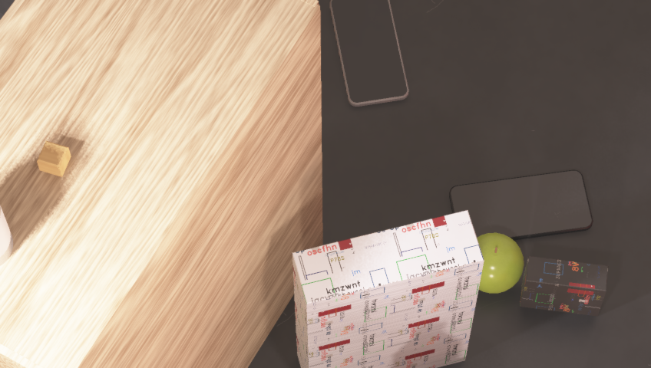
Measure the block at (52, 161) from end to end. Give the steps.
Real span: about 2.6 cm
Edge pixels: (49, 172), (58, 144)
Apparent span = sqrt((58 - 49)^2 + (172 - 144)^2) = 29 px
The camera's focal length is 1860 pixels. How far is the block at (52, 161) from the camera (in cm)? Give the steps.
Distance from the camera = focal length * real span / apparent span = 1860 * 2.6 / 29 = 166.8 cm
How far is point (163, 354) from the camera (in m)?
1.74
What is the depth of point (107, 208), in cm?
157.9
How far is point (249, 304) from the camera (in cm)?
196.0
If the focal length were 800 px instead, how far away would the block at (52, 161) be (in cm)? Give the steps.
Distance from the camera = focal length * real span / apparent span = 800 * 2.6 / 29 = 71.7 cm
